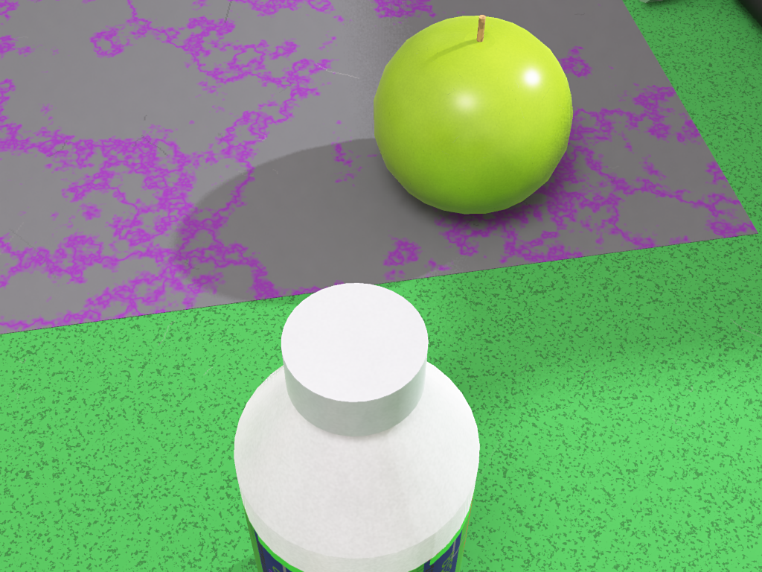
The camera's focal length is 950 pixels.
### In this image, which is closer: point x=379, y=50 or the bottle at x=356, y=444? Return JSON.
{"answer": "bottle at x=356, y=444"}

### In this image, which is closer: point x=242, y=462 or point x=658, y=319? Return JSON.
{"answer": "point x=242, y=462"}

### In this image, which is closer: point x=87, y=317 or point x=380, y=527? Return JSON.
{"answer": "point x=380, y=527"}

